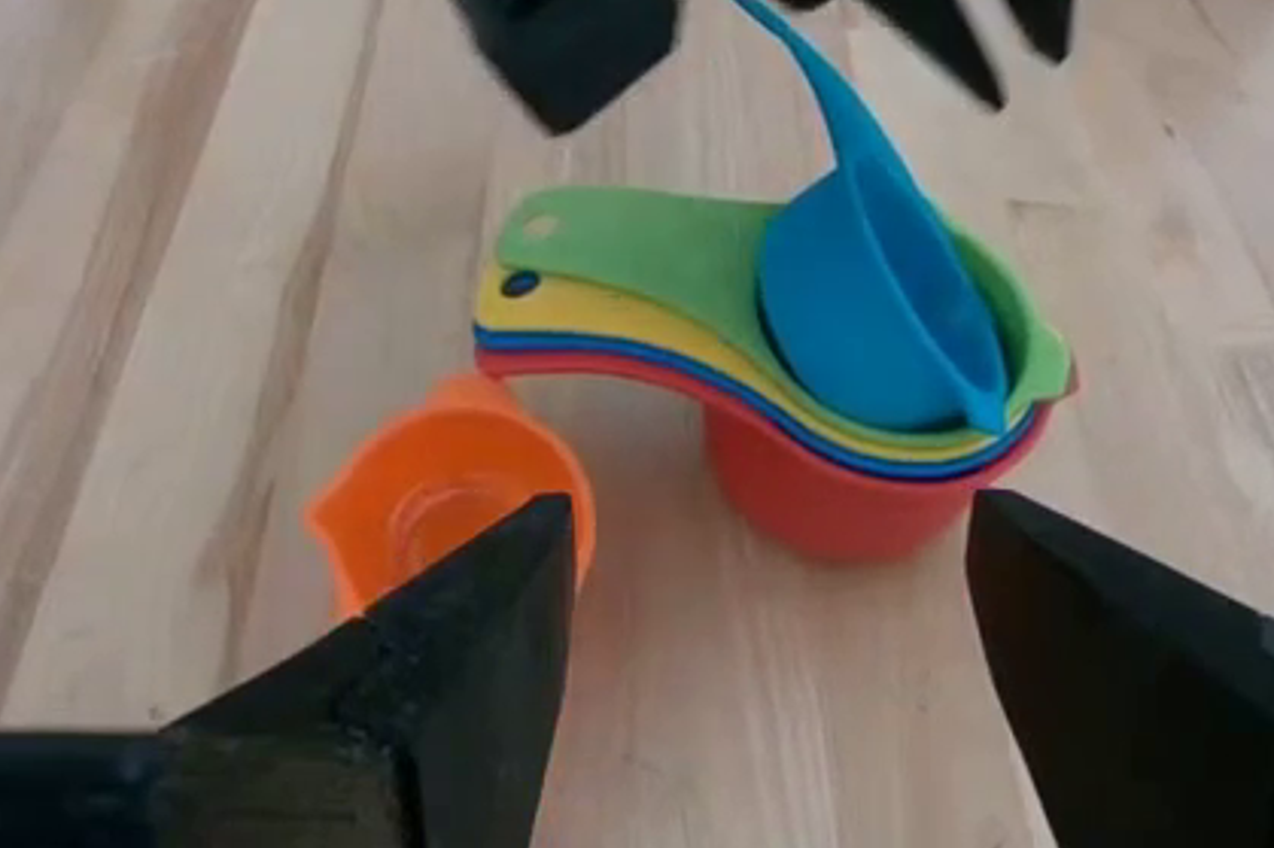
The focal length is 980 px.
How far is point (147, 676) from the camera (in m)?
0.222
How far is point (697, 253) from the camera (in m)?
0.238
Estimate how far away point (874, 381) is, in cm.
21.7
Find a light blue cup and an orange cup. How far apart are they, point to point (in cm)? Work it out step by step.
Light blue cup: pixel (883, 329), depth ≈ 21.4 cm
Orange cup: pixel (463, 460), depth ≈ 24.2 cm
Difference across the image ≈ 10.2 cm
Depth difference = 24.2 − 21.4 = 2.8 cm
Distance = √(difference across the image² + depth difference²) = √(10.2² + 2.8²) = 10.6 cm
